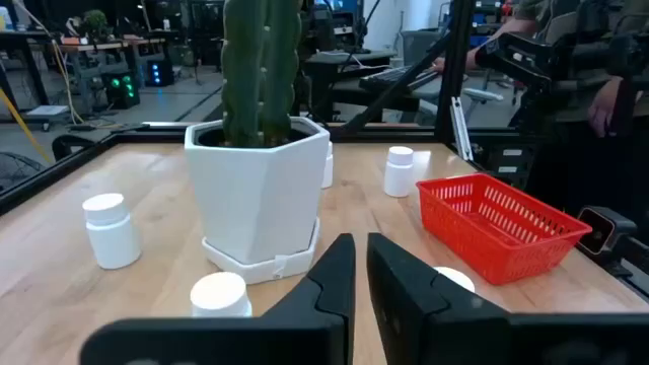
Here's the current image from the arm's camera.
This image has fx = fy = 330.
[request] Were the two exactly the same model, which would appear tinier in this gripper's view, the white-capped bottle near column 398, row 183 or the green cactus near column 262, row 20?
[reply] the white-capped bottle
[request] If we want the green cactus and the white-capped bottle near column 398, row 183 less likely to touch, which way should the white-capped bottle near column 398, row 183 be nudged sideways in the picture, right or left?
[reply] right
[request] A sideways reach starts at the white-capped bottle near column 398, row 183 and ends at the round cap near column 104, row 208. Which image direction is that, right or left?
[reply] left
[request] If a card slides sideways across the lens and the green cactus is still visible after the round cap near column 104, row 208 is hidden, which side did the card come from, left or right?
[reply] left
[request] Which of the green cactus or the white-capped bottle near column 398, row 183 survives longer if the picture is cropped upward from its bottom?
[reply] the green cactus
